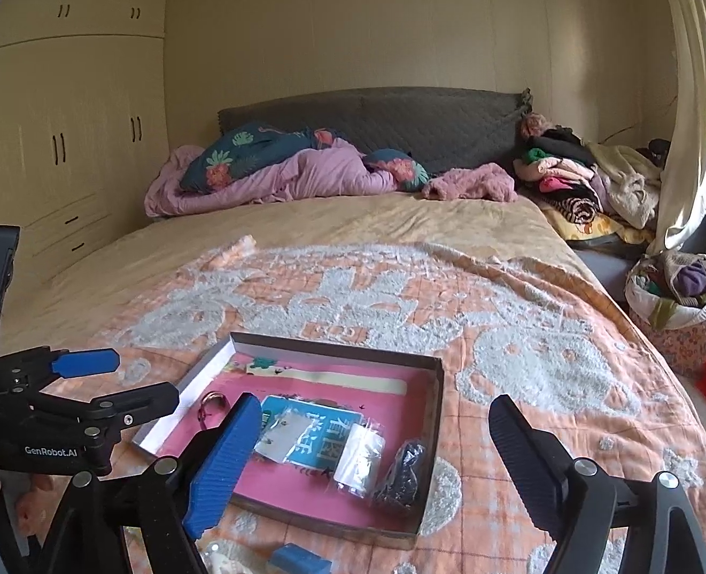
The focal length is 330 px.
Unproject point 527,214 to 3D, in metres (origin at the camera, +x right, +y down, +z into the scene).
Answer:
(0.664, -0.290, 1.115)

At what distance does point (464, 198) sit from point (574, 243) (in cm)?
57.2

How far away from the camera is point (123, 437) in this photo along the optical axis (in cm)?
30.8

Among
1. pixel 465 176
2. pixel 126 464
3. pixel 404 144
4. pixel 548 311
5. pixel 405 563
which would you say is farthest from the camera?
pixel 404 144

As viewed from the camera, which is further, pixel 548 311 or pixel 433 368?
pixel 548 311

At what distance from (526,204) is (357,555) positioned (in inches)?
55.99

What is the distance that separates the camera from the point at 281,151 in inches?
60.24

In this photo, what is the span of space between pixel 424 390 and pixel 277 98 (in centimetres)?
241.4

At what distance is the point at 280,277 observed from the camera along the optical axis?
0.706 m

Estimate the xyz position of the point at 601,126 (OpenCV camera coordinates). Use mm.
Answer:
(1655, -1150, 1561)

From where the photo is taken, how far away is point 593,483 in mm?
55

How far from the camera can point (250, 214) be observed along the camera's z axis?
1376 millimetres

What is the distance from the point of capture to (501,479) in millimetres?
247

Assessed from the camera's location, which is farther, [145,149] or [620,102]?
[145,149]

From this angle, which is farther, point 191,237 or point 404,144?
point 404,144

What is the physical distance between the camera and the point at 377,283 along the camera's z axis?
65.3 centimetres

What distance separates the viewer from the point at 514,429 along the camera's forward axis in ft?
0.293

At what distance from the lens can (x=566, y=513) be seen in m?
0.053

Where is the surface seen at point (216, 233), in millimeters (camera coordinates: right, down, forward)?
(-511, -205, 1143)

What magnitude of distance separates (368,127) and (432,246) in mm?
1448

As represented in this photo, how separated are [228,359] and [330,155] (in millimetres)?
1283

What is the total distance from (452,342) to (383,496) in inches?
10.81

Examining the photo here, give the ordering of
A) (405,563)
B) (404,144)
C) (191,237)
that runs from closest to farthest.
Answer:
(405,563), (191,237), (404,144)
